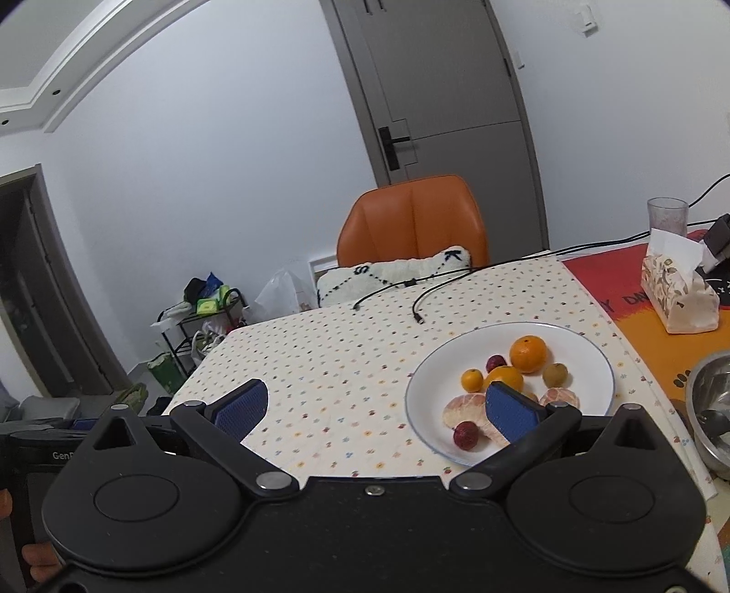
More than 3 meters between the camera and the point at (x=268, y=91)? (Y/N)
N
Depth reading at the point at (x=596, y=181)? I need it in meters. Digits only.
1.05
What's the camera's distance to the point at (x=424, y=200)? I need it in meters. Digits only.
0.97
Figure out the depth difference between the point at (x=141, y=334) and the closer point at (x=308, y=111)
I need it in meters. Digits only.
0.69
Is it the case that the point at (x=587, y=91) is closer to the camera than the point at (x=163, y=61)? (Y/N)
Y
